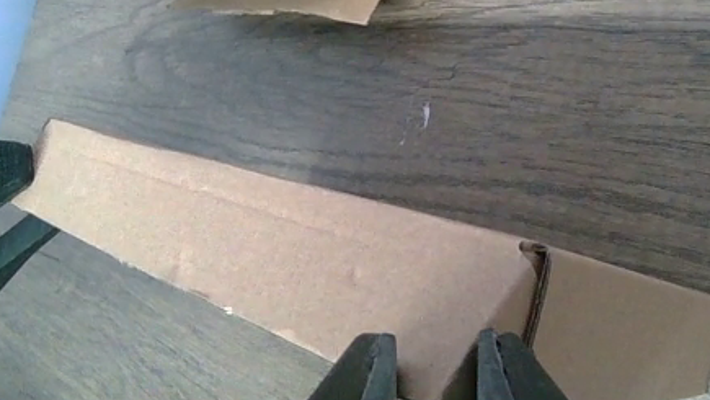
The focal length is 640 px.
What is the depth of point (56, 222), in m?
0.184
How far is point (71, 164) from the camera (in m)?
0.198
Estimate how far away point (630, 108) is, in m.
0.234
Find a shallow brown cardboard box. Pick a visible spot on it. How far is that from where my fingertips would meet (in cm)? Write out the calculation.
Where the fingertips would meet: pixel (436, 370), depth ≈ 9.5 cm
Shallow brown cardboard box: pixel (322, 266), depth ≈ 11.9 cm
Ahead = object depth - fingertip depth = 11.9 - 9.5 = 2.4 cm
Right of the fingertips ≈ -2.1 cm
Down from the fingertips ≈ -1.1 cm
Distance = √(ahead² + right² + down²) = √(2.4² + (-2.1)² + (-1.1)²) = 3.4 cm
